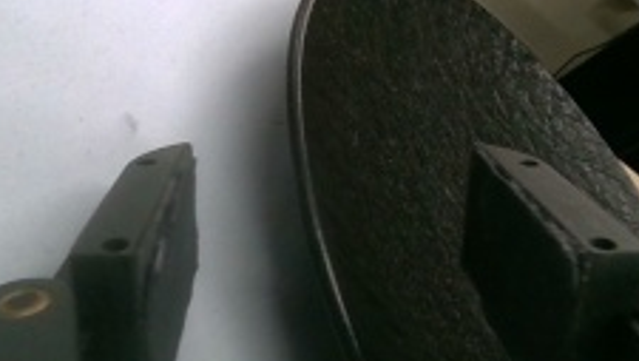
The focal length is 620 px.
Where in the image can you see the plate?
[438,166]

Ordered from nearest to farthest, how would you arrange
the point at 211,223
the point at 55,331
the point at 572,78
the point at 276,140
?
1. the point at 55,331
2. the point at 211,223
3. the point at 276,140
4. the point at 572,78

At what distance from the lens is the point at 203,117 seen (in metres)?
0.13

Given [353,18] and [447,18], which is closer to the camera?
[353,18]

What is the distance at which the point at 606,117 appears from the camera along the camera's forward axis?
4.682 feet

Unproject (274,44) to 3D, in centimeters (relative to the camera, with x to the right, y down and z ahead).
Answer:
(-1.3, -3.7, 16.5)

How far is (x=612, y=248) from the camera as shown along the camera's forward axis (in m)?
0.07

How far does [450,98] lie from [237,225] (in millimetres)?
101

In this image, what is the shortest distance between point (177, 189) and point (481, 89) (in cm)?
15.7

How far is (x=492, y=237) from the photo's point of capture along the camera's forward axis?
9.3cm

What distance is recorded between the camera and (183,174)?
3.31 inches

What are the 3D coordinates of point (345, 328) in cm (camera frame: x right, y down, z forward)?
(0.3, 2.1, 8.9)

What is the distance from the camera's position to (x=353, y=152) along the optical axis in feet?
0.47

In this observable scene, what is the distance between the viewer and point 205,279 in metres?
0.11

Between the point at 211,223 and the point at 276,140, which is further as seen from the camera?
the point at 276,140

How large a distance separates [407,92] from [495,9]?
1572 millimetres

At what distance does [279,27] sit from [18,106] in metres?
0.09

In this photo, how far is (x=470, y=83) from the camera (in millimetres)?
212
